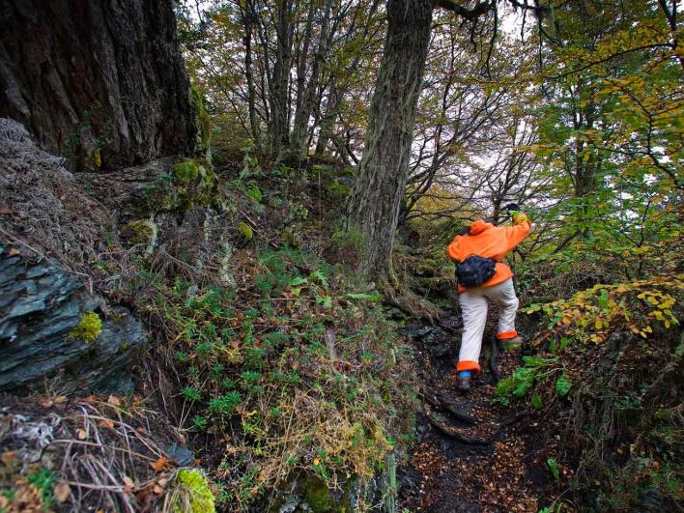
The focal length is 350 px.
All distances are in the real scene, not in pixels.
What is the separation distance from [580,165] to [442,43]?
4.27 meters

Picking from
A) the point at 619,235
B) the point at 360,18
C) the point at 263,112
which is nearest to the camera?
the point at 619,235

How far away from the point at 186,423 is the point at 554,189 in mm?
10168

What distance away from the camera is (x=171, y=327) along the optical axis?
2757mm

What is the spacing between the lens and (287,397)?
2737 mm

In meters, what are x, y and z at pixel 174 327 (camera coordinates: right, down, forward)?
(-1.31, 0.55, 2.76)

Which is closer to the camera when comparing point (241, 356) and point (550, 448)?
point (241, 356)

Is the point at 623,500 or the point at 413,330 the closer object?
the point at 623,500

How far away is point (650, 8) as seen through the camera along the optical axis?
22.6ft

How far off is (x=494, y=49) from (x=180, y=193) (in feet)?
25.8

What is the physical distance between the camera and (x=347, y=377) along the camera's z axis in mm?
3152

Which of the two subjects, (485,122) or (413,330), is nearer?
(413,330)

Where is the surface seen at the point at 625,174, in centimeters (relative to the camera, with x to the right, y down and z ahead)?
(296, -86, 361)

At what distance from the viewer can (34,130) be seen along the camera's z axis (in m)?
3.41

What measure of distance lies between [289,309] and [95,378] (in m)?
1.74

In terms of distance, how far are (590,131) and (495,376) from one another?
340 centimetres

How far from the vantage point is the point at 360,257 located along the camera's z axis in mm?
5364

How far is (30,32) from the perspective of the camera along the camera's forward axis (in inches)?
128

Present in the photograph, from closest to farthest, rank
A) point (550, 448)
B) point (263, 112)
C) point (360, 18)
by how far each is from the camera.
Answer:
point (550, 448) < point (360, 18) < point (263, 112)

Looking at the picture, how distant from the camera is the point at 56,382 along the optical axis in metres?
1.90

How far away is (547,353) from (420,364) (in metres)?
1.68

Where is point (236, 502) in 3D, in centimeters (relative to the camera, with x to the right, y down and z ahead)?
(-66, 155, 221)

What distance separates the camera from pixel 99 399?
79.7 inches
